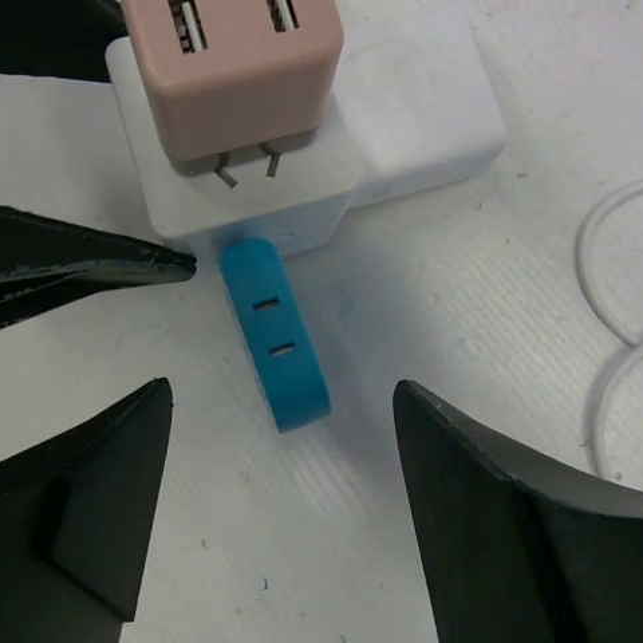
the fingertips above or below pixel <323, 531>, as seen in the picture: above
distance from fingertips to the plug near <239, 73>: 3.3 inches
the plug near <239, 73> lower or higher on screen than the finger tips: higher
